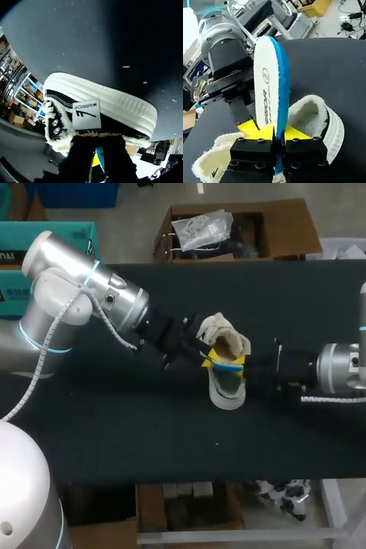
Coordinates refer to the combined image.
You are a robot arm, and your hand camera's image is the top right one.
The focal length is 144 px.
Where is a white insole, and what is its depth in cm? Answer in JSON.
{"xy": [266, 84], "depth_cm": 11.2}
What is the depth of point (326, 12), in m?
1.976
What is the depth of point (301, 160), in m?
0.071
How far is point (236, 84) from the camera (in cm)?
19.0
